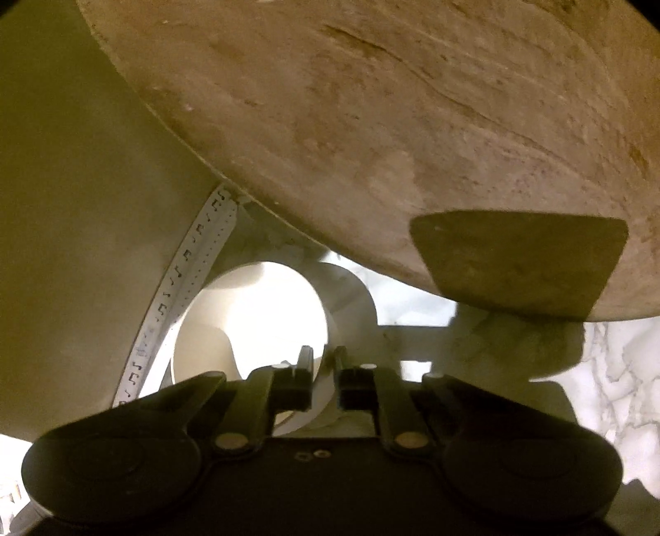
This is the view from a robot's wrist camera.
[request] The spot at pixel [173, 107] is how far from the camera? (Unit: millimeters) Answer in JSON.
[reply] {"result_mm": 75}
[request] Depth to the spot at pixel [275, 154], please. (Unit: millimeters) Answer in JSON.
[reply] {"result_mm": 92}
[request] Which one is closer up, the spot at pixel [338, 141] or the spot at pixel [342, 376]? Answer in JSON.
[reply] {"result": "spot at pixel [338, 141]"}
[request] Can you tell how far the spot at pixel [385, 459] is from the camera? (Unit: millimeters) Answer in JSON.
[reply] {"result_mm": 52}
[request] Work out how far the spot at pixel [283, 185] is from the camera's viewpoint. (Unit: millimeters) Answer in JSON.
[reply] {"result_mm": 106}
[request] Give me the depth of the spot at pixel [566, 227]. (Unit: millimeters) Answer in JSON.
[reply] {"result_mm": 86}
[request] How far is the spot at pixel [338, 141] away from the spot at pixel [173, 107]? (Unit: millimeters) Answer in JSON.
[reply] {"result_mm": 52}
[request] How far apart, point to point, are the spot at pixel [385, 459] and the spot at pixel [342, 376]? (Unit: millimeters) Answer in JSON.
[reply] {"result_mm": 55}
